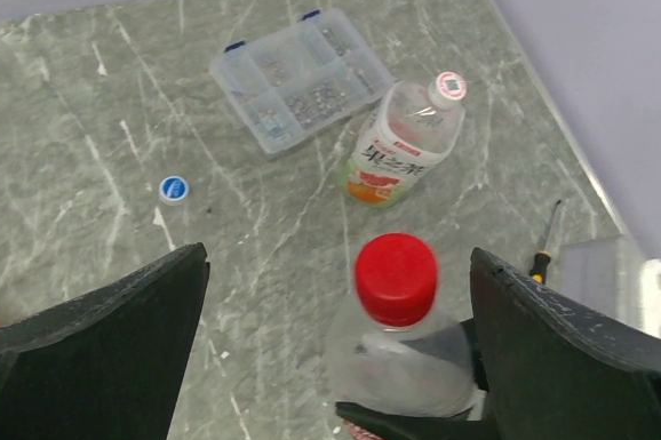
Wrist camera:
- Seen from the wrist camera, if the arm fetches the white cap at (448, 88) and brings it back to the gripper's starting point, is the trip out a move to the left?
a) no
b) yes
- a
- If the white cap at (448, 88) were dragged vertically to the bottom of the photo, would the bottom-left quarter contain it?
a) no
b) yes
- a
